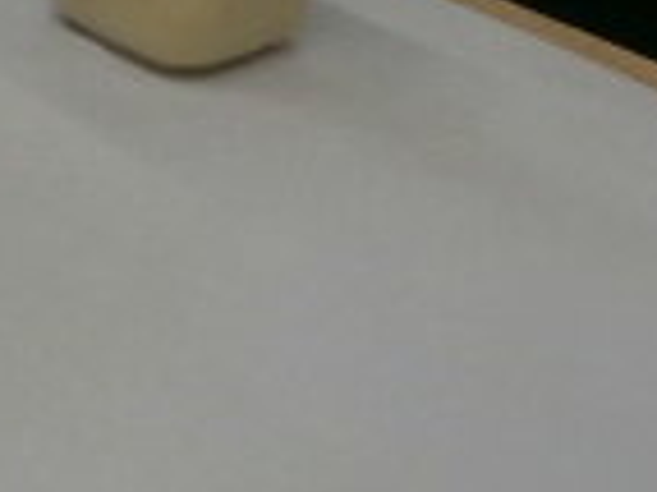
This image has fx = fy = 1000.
[request] Roughly how far is the point at (268, 121) from the point at (480, 420) in the actual scene? Answer in a sentence.
[reply] The Euclidean distance from the point at (268, 121) to the point at (480, 420) measures 15.3 cm.
[request] What's the distance to the point at (268, 121) from the camera position? Answer in a sentence.
[reply] The point at (268, 121) sits 35.4 cm from the camera.
[request] Taking depth into account, what's the distance between the point at (608, 420) and the point at (622, 301)? Answer in a sentence.
[reply] The distance separating the point at (608, 420) and the point at (622, 301) is roughly 5.9 cm.
[request] Estimate how far from the lens the point at (553, 57) is. Answer in a sentence.
[reply] The range from the camera to the point at (553, 57) is 46.9 cm.
[request] Give me the depth of the point at (268, 94). Answer in a sentence.
[reply] The point at (268, 94) has a depth from the camera of 37.4 cm.
[request] What distance separates the point at (291, 190) from the point at (268, 94)? Answer in a sentence.
[reply] The Euclidean distance from the point at (291, 190) to the point at (268, 94) measures 6.9 cm.
[request] As seen in the photo, which lies farther from the camera: the point at (480, 420) or the point at (622, 301)? Answer in a sentence.
[reply] When the point at (480, 420) and the point at (622, 301) are compared by camera distance, the farther is the point at (622, 301).
[request] Guess how far the point at (608, 420) is from the lens. Answer in a sentence.
[reply] The point at (608, 420) lies at roughly 25.2 cm from the camera.
